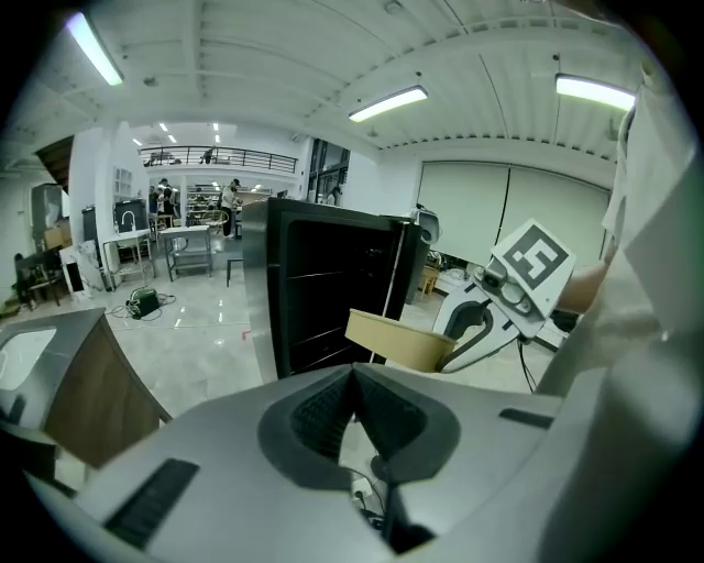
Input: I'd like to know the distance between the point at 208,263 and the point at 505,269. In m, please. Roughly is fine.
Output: 3.3m
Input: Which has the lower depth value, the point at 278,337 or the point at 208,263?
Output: the point at 278,337
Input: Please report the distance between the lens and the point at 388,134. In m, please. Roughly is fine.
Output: 2.6m
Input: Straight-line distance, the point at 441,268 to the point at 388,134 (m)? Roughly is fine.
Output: 2.9m
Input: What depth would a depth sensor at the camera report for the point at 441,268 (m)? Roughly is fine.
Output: 2.8m
